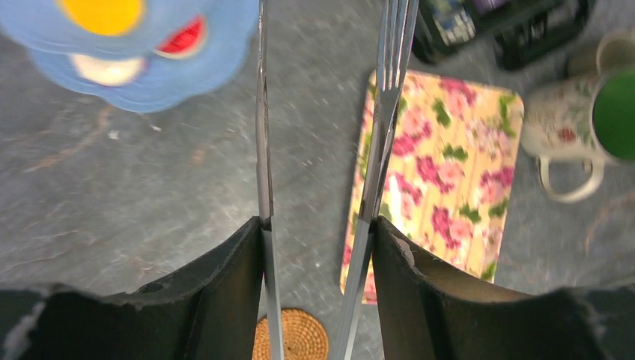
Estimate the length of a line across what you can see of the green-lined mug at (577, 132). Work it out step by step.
Actual span ≈ 14.1 cm
Edges: (577, 77), (577, 200)
Apparent span = 200 - 77 = 123 px
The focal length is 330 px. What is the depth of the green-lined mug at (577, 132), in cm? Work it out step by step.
Distance from the camera = focal length × actual span / apparent span = 330 × 14.1 / 123 = 37.8 cm
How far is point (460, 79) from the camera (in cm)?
42.4
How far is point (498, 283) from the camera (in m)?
0.459
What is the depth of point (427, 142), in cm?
42.0
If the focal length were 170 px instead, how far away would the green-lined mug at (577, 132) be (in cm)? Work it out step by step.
Distance from the camera = focal length × actual span / apparent span = 170 × 14.1 / 123 = 19.5 cm
